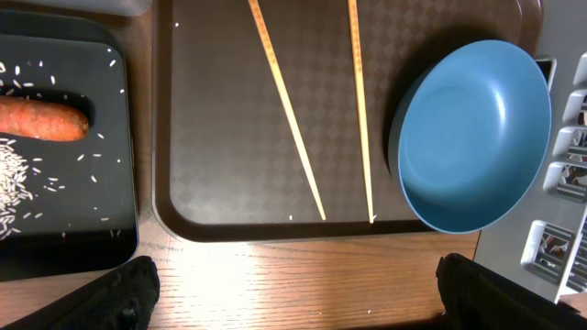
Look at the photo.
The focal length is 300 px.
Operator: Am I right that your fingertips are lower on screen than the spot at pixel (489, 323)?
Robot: nope
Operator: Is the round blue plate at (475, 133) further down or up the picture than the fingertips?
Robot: up
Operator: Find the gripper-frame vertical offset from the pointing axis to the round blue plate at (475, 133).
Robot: down by 5.1 cm
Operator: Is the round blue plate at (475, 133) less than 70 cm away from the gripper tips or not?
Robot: yep
